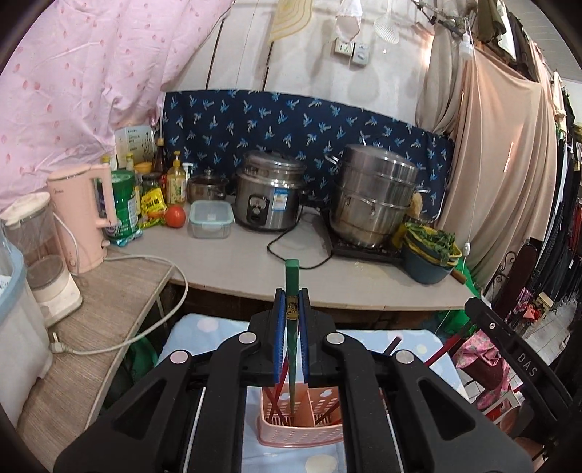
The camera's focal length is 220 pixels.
The camera sees the point at column 395, row 254 at a depth of 75 centimeters.
The estimated depth of the point at column 419, row 217 from the camera is 88 centimeters.
The z-distance from the camera to the point at column 370, row 376 is 6 centimeters.
From the lens, the point at column 322, row 215 is about 99 centimeters away.
The estimated depth of the point at column 463, row 135 from the camera is 75 centimeters.
The actual distance between the point at column 463, row 135 and the point at column 370, row 376 is close to 118 centimeters.
